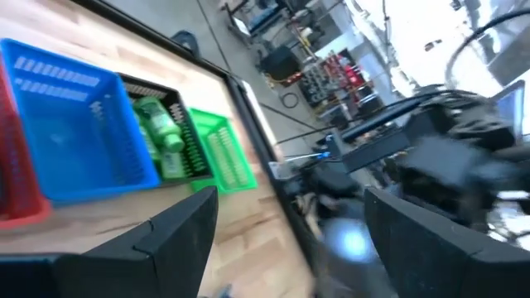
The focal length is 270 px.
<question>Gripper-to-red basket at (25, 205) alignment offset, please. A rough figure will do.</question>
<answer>Left by 195 mm, down by 53 mm</answer>
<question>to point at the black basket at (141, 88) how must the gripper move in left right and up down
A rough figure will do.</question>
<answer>Left by 191 mm, up by 10 mm</answer>
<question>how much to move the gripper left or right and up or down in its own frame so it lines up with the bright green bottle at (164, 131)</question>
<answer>Left by 149 mm, down by 42 mm</answer>
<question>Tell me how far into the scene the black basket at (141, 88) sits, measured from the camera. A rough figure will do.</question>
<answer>About 380 mm</answer>
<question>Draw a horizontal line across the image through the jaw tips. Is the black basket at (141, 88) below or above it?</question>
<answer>Above</answer>
